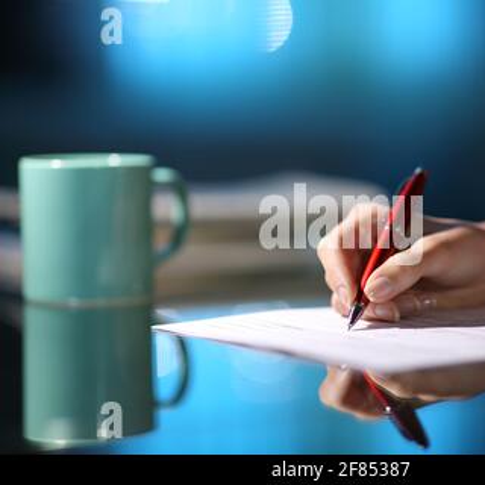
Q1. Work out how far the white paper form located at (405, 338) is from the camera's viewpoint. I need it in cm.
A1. 87.2 centimetres.

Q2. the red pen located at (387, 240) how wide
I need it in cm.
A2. Probably around 1.2 centimetres.

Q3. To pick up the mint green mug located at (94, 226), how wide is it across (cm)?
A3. The mint green mug located at (94, 226): about 11.7 centimetres.

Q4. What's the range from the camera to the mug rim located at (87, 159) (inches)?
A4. About 41.2 inches.

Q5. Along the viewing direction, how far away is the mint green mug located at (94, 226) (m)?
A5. Approximately 1.010 metres.

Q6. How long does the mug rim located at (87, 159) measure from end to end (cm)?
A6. It's about 8.6 centimetres long.

